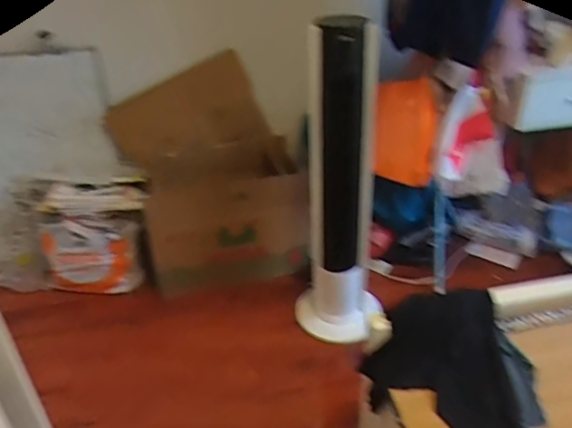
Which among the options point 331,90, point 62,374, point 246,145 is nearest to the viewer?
point 331,90

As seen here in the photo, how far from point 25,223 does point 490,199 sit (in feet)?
6.334

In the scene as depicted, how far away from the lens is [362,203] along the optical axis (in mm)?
1813

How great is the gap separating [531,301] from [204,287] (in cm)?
121.1

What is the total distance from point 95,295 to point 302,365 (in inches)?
36.40

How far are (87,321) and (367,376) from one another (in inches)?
57.09

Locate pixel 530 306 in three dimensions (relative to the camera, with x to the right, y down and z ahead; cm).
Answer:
(62.2, 23.5, 134.6)

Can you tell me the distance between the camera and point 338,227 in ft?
5.788

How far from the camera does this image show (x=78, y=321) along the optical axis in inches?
90.59

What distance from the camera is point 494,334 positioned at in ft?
4.042

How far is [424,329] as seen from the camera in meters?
1.228

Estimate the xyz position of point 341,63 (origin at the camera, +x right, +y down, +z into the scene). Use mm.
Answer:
(160, -433, 1528)

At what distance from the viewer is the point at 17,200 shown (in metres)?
2.089

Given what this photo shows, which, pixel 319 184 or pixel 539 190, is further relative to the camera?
pixel 539 190

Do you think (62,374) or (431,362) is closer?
(431,362)

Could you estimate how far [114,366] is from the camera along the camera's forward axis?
7.671 ft

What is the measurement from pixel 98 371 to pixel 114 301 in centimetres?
36.0

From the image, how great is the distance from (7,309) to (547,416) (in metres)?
2.038

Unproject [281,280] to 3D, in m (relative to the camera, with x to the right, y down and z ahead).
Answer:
(-0.019, 0.256, 2.028)

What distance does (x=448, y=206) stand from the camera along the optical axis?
2325 millimetres

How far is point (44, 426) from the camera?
1.186m

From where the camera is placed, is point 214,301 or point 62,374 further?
point 62,374

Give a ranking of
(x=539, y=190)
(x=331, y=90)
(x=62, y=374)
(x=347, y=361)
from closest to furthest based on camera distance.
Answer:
1. (x=331, y=90)
2. (x=347, y=361)
3. (x=62, y=374)
4. (x=539, y=190)
